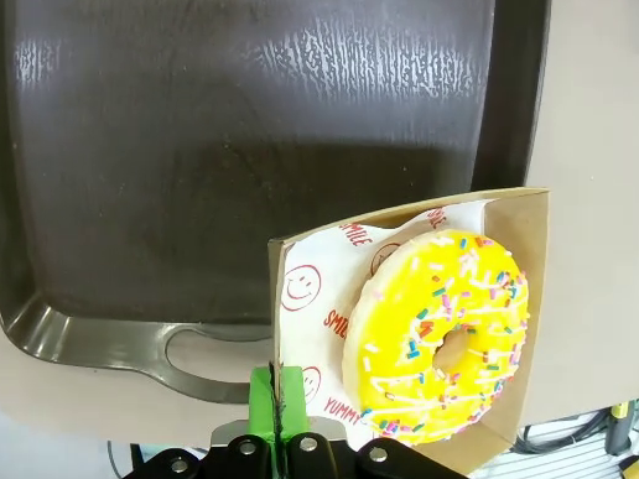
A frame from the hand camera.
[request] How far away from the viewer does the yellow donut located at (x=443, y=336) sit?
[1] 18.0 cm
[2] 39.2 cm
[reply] [1]
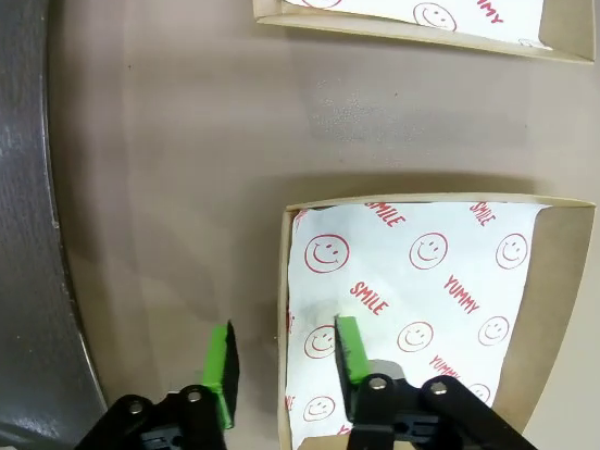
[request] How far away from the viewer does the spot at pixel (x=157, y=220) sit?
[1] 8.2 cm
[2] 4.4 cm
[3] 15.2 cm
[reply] [3]
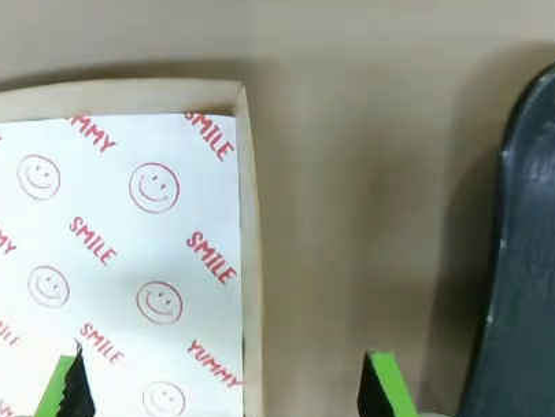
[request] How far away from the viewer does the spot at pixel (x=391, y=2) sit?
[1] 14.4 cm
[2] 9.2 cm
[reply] [1]
